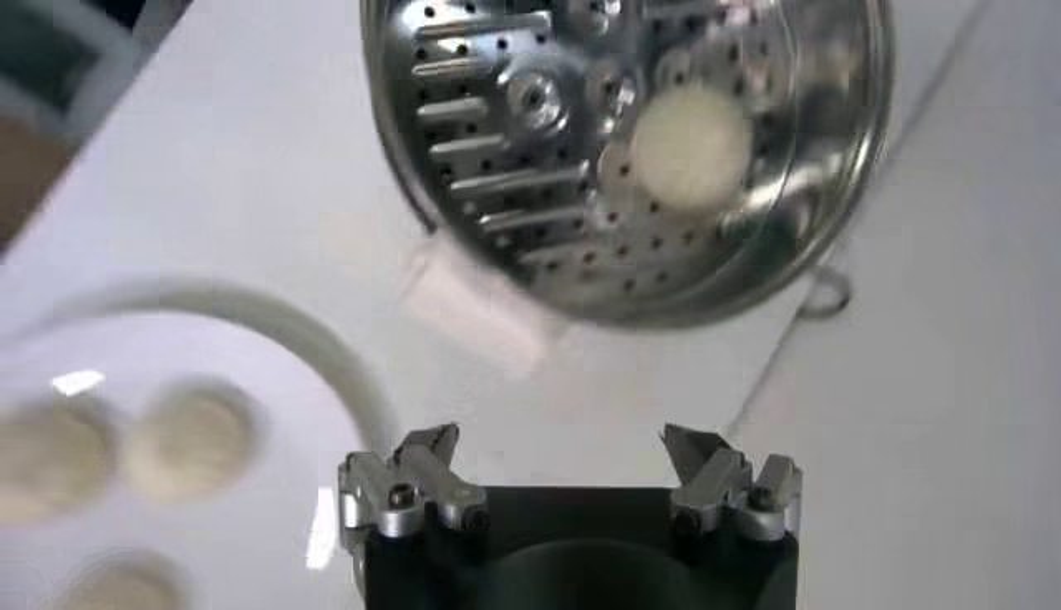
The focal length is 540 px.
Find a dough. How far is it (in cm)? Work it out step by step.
Position in the image: (690, 146)
Edges: (665, 205), (716, 92)
Apparent span = √((716 - 665)² + (205 - 92)²) = 124 px
True span ≈ 7.2 cm
Depth = focal length × true span / apparent span = 540 × 7.2 / 124 = 31.4 cm
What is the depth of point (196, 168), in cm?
42.5
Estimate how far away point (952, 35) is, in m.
0.59
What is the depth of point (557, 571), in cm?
13.0
